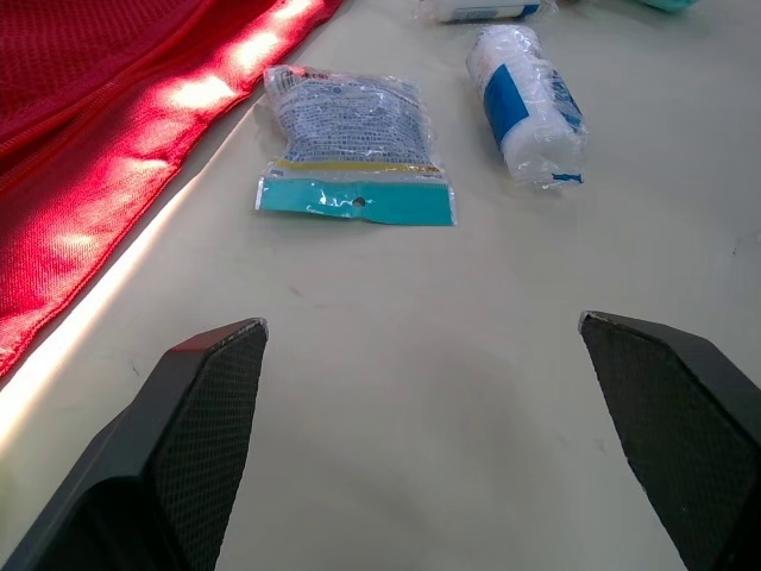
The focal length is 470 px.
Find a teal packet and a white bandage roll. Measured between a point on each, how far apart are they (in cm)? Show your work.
Teal packet: pixel (358, 159), depth ≈ 17.7 cm
White bandage roll: pixel (532, 112), depth ≈ 17.7 cm
Gap across the image ≈ 6.9 cm
Depth gap = 17.7 - 17.7 = 0.0 cm
Straight-line distance = √(gap across the image² + depth gap²) = √(6.9² + 0.0²) = 6.9 cm
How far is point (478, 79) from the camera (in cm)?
20.4
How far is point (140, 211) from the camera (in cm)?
15.5
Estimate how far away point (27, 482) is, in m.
0.107
